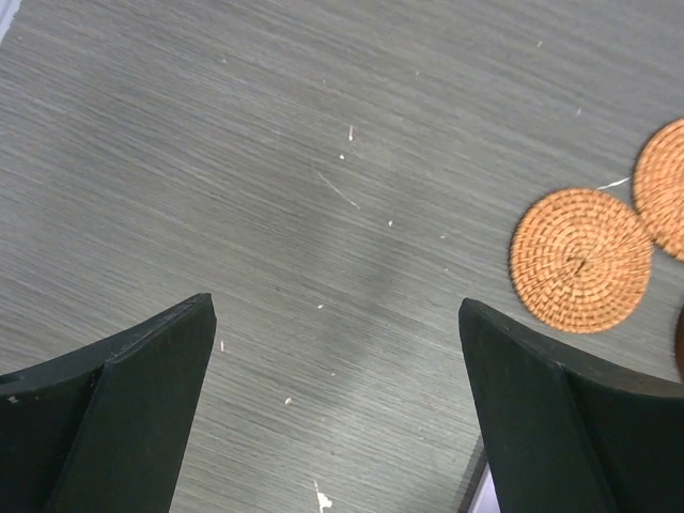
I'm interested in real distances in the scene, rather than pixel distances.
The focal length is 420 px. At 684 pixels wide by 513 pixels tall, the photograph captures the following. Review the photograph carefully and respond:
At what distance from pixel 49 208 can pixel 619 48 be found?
40.9 cm

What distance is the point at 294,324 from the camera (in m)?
0.28

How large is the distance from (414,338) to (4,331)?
0.27 meters

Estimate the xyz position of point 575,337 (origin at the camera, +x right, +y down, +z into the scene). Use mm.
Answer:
(159, 54, 283)

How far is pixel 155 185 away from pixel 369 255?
15.1 cm

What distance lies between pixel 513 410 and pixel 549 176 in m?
0.23

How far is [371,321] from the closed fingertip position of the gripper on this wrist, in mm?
133

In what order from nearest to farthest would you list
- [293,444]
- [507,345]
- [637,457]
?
[637,457]
[507,345]
[293,444]

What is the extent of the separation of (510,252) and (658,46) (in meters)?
0.18

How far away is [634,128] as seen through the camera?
0.29m

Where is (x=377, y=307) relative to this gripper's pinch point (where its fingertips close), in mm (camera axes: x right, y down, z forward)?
(26, 16, 130)

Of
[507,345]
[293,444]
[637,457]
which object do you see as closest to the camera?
[637,457]

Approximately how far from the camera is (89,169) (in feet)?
0.91

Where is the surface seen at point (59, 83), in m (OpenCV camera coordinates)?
(-0.192, -0.118, 0.281)

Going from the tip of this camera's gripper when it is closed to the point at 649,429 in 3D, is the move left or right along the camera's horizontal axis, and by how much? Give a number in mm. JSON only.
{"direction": "right", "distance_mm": 45}

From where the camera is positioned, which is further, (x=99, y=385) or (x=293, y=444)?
(x=293, y=444)

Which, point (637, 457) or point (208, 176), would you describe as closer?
point (637, 457)

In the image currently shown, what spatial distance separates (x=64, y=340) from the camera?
272 millimetres

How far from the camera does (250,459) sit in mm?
271

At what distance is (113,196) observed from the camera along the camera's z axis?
0.912 ft

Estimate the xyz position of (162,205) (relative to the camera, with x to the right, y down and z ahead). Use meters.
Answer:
(-0.120, -0.035, 0.278)

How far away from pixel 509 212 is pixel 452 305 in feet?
0.25

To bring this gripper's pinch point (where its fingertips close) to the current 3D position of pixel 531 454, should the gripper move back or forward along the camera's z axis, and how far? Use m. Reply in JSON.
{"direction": "back", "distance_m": 0.056}

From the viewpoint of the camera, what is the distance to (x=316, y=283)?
279 mm

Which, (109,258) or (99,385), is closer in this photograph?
(99,385)

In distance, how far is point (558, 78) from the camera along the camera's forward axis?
0.957ft

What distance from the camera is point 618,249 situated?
0.923ft
